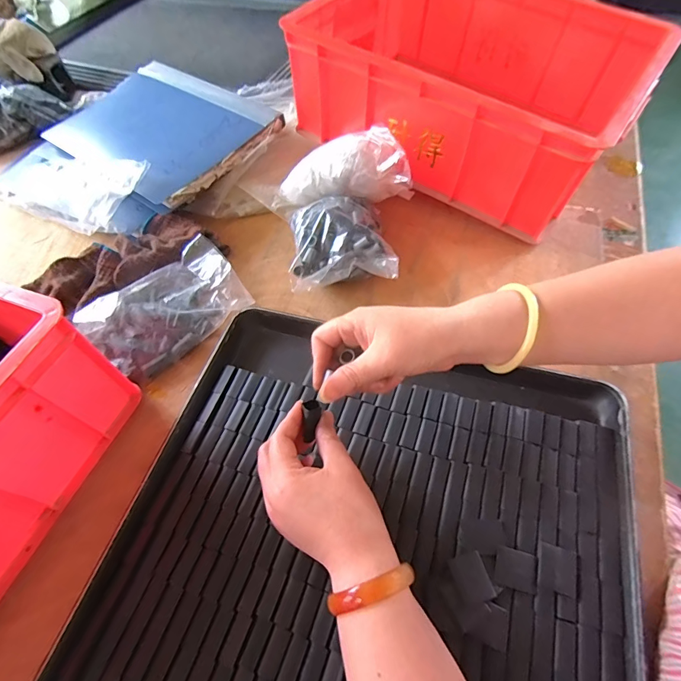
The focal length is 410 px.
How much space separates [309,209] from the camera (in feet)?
1.647

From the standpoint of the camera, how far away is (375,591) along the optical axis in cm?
26.2

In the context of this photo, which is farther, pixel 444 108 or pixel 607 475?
pixel 444 108

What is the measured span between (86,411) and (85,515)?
101 mm

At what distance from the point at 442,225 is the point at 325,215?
161mm

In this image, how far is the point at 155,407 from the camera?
0.434m

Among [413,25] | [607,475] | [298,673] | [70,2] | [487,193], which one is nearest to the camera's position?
[298,673]

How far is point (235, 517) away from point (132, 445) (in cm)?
14.7

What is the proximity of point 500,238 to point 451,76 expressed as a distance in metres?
0.365

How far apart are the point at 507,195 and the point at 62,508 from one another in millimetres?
564

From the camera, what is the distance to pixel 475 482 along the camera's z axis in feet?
1.154

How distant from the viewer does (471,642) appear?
0.951 feet

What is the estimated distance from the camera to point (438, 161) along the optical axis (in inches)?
20.08

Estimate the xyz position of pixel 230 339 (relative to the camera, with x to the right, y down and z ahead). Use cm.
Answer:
(-11.8, -0.2, 44.2)

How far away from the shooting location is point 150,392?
439 millimetres

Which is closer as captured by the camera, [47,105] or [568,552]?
[568,552]

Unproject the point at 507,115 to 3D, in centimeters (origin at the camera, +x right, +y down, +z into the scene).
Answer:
(16.7, -22.5, 41.2)

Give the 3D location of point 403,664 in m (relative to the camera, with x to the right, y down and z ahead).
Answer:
(0.037, 0.190, 0.241)

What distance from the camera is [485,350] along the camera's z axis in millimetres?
310

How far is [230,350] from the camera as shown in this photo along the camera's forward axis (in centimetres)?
43.6

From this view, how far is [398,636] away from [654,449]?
302 millimetres

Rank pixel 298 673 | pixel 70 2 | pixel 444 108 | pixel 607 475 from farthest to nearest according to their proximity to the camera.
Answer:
pixel 70 2, pixel 444 108, pixel 607 475, pixel 298 673
